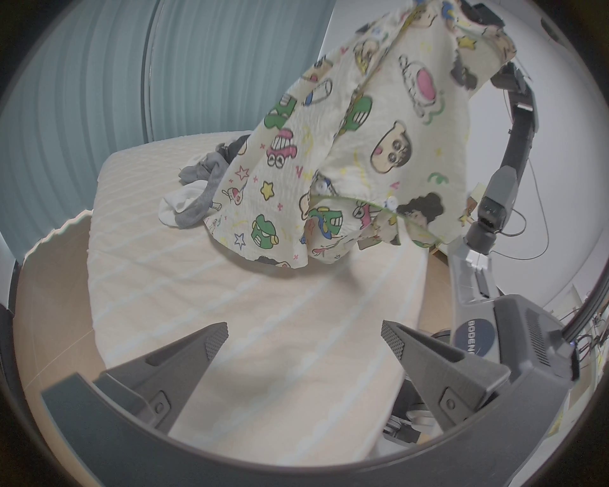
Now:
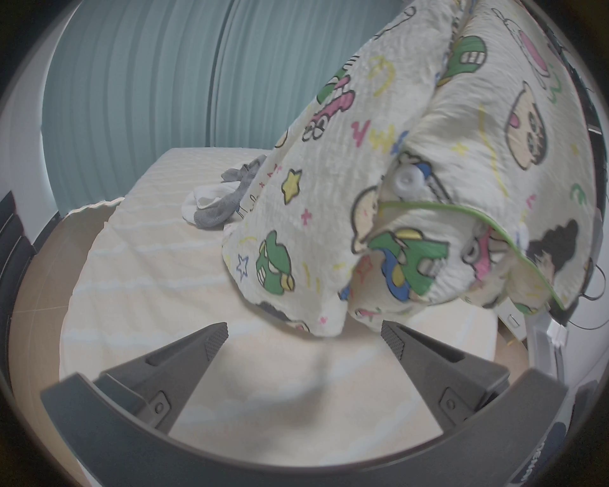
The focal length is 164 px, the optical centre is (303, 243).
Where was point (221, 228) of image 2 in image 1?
[201, 223]
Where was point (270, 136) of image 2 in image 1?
[206, 117]
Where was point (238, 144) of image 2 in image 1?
[176, 132]
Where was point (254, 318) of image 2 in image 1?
[252, 276]
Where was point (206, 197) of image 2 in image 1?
[181, 201]
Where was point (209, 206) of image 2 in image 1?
[186, 208]
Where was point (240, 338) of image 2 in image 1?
[246, 292]
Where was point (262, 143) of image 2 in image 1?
[200, 125]
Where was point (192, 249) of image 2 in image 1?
[186, 247]
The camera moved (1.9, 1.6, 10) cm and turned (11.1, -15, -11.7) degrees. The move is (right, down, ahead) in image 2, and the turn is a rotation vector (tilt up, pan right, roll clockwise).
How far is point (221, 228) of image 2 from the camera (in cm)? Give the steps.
Match in image 1: (201, 223)
Lens distortion: too large to triangulate
Depth by eye ~ 27.0 cm
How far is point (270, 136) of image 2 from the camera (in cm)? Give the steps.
Match in image 1: (206, 117)
Lens distortion: too large to triangulate
Depth by eye ~ 126.0 cm
